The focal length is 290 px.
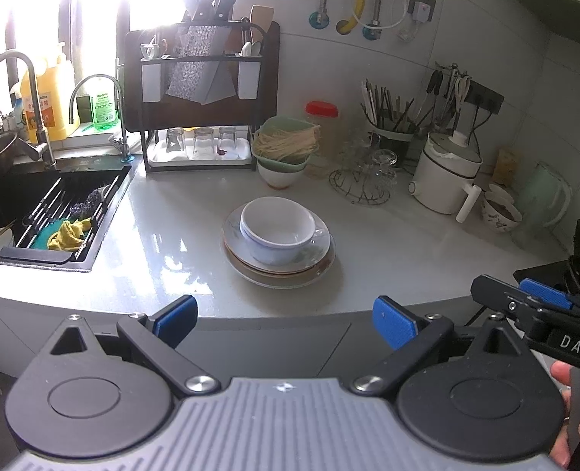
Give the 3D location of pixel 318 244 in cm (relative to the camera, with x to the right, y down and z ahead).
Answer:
(4.7, 1.4, 48.0)

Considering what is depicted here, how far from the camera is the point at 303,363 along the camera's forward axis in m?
0.547

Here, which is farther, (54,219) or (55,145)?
(55,145)

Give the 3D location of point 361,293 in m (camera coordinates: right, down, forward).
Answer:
(0.124, 0.101, 0.483)

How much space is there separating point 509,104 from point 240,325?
4.151 feet

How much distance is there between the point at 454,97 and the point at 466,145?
183mm

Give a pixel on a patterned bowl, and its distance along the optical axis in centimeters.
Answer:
(502, 216), 64.7 centimeters

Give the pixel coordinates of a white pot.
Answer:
(447, 176)

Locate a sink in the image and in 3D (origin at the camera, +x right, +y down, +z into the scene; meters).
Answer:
(49, 218), at (-0.664, -0.046, 0.586)

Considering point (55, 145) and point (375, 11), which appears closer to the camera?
point (375, 11)

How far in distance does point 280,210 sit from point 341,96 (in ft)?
1.611

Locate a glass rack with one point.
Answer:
[200, 149]

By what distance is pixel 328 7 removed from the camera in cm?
58.6

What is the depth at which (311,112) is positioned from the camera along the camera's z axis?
2.413 feet

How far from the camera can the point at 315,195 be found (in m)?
0.689

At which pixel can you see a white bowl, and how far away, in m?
(277, 231), 0.505 m

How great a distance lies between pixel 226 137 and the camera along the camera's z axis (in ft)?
2.401

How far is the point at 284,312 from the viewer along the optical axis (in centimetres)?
43.3

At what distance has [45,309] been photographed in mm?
346

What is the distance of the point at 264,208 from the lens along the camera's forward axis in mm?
493

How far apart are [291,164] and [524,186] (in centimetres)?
83.8

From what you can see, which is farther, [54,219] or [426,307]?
[54,219]
